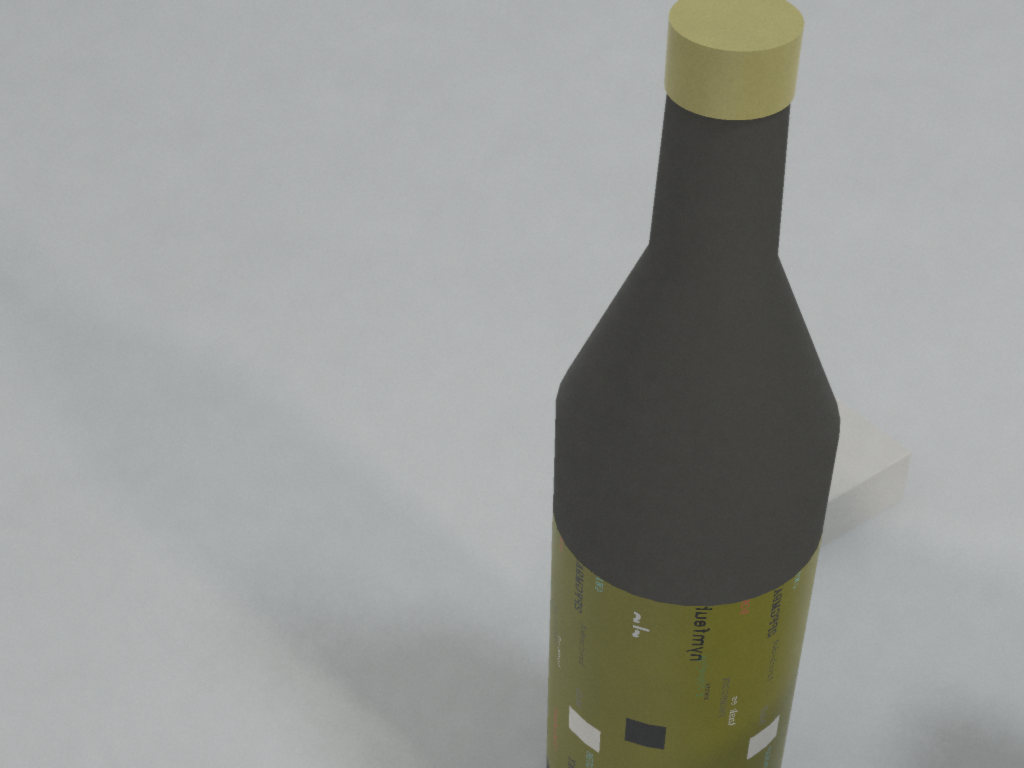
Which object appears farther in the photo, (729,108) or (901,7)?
(901,7)

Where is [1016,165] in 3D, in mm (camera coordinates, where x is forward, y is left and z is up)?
(872, -271, 117)

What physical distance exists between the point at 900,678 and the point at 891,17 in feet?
1.731

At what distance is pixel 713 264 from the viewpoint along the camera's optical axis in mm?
385

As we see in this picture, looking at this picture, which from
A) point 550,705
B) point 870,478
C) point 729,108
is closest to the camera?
point 729,108

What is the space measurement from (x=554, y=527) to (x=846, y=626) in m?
0.209

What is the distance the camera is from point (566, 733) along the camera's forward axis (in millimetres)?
494

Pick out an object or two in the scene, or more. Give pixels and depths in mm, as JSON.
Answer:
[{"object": "bottle", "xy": [694, 438], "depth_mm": 401}]

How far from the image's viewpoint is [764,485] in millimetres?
407

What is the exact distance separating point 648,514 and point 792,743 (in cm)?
20.4

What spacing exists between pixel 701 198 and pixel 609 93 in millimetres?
567

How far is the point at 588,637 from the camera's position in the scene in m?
0.456

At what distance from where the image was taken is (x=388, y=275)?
2.607 feet

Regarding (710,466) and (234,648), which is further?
(234,648)

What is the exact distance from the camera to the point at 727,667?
1.467 ft

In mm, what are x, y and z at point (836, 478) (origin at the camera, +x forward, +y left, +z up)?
(645, -129, -38)

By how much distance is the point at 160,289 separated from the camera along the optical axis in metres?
0.786

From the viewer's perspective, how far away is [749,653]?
1.466 ft
